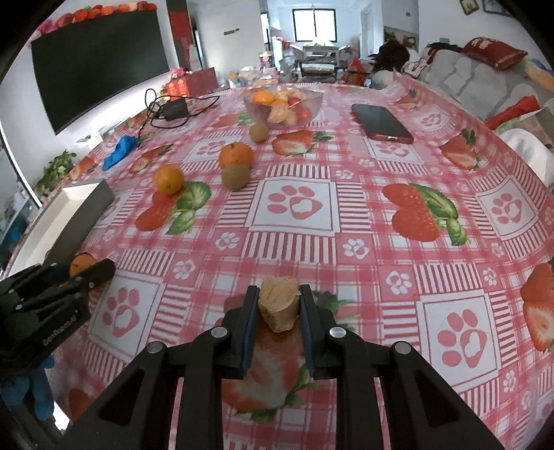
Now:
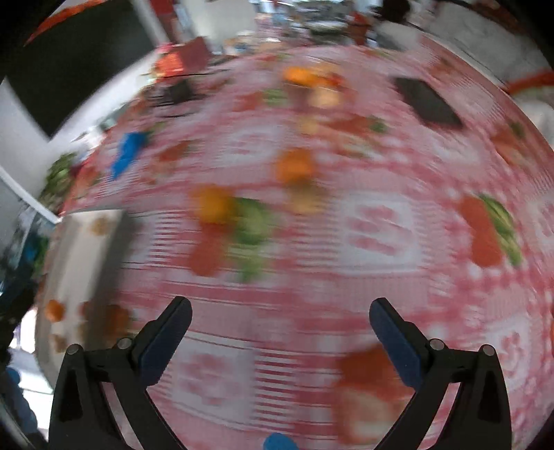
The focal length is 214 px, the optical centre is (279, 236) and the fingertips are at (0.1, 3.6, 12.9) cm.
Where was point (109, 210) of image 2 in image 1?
[94, 184]
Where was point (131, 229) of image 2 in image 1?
[108, 202]
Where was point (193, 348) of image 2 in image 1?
[119, 284]
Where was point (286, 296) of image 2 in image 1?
[202, 244]
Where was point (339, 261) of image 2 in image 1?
[253, 222]
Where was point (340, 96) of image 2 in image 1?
[296, 117]
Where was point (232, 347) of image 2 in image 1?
[147, 282]
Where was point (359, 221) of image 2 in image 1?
[280, 196]
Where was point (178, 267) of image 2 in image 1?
[131, 225]
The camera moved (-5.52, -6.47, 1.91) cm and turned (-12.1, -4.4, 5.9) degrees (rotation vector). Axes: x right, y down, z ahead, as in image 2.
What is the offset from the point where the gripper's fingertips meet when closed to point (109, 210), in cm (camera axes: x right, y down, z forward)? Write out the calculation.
Same point in image 1: (94, 184)
Lens distortion: too large to triangulate
Depth by eye: about 20.1 cm
Right of the camera: about -20.8 cm
Down from the camera: about -3.1 cm
From the fingertips = (right, down, depth) - fingertips = (-20.8, -3.1, 20.1) - (0.1, 3.6, 12.9) = (-20.9, -6.7, 7.2) cm
Would closing now pinch that exact spot? no
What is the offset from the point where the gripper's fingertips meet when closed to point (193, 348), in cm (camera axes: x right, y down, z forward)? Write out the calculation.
Same point in image 1: (119, 284)
Lens distortion: large, but it mostly cancels out here
With the camera's turn undone = (119, 284) rotated by (12.1, 4.4, -5.9) degrees = (151, 251)
Parallax in y = 251 - 348 = -97 px
Pixels from centre = 251 - 236 = 15 px
Depth = (focal length * move down - pixels from centre * move ahead) / parallax = (214 * (-6.47) - 15 * 1.91) / (-97) = (-1384.58 - 28.65) / (-97) = -1413.23 / (-97) = 14.6 cm
Right of the camera: about -6.9 cm
Down from the camera: about 9.1 cm
From the fingertips = (right, down, depth) - fingertips = (-6.9, 9.1, 14.6) - (0.1, 3.6, 12.9) = (-7.0, 5.5, 1.7) cm
Would closing now pinch that exact spot? no
